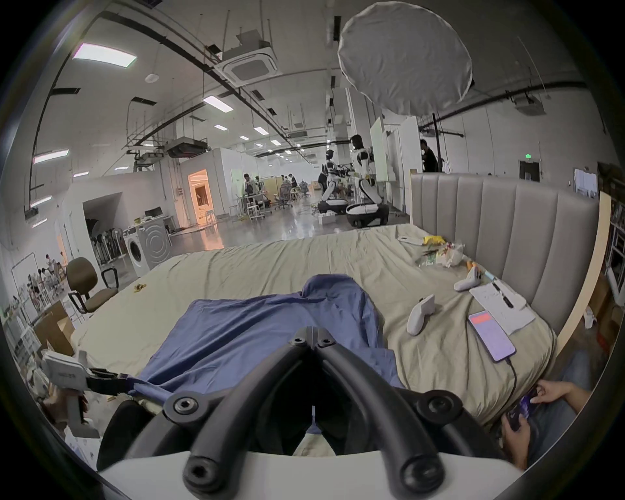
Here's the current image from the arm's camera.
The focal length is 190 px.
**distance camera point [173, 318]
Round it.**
52 centimetres.

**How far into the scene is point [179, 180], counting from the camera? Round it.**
629 centimetres.

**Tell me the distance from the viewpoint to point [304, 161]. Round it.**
714 centimetres.

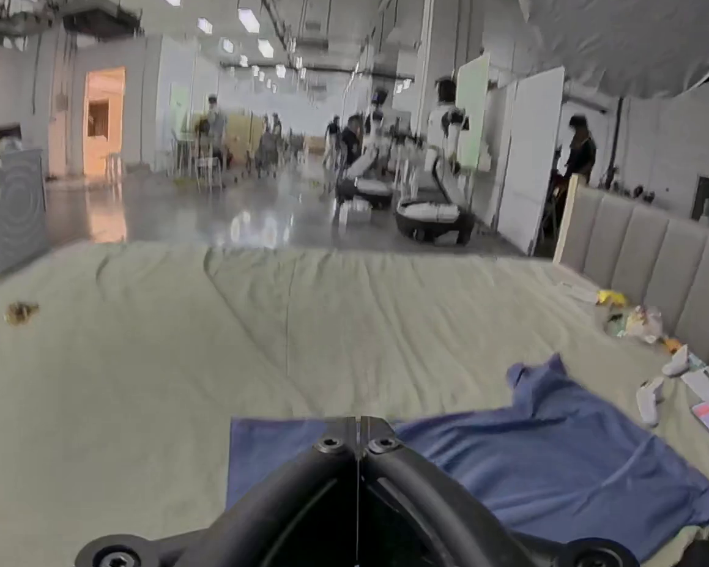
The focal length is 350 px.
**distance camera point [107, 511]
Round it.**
27 centimetres.

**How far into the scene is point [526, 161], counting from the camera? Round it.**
301 centimetres.

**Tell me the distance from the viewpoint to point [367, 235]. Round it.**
330 centimetres.

